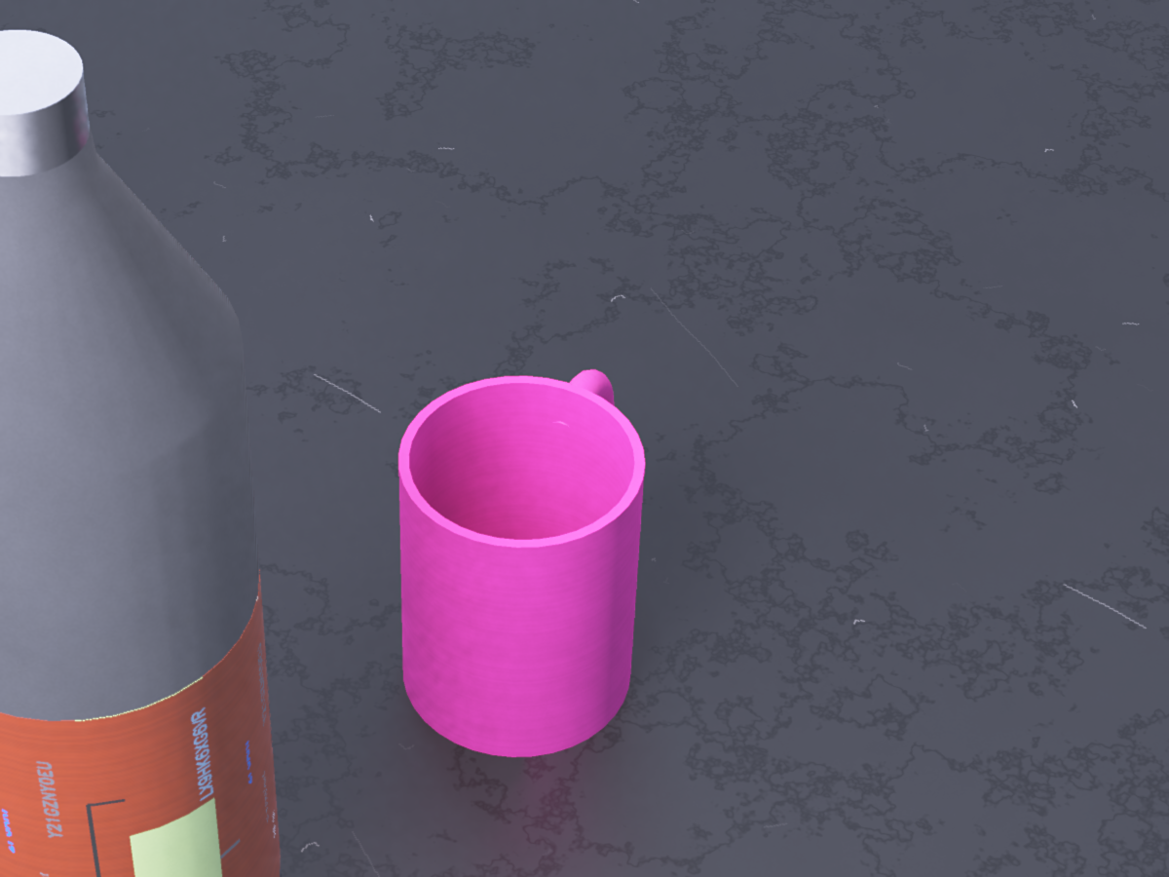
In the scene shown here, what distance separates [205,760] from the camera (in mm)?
668

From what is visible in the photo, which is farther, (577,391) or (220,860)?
(577,391)

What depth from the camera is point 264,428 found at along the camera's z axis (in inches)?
36.88

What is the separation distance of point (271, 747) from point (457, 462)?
147 mm

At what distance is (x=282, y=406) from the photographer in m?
0.945

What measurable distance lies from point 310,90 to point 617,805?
1.246ft

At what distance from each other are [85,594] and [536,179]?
0.464 meters

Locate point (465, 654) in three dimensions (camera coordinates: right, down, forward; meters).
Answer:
(-0.036, 0.065, 0.806)

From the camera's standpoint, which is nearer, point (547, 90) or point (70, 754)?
point (70, 754)

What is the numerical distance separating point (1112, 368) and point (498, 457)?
25.7 centimetres

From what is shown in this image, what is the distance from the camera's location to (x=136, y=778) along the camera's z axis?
0.657 meters

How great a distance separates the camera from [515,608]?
2.583 feet

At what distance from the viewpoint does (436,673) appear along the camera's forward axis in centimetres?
82.1

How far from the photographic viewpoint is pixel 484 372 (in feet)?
3.154

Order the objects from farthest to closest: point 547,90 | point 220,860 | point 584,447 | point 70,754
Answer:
point 547,90 > point 584,447 > point 220,860 > point 70,754

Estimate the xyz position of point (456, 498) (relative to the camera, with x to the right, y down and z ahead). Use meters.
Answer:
(-0.040, 0.019, 0.845)

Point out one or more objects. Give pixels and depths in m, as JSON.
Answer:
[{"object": "mug", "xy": [519, 605], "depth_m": 0.786}]

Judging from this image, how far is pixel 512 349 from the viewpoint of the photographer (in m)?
0.971
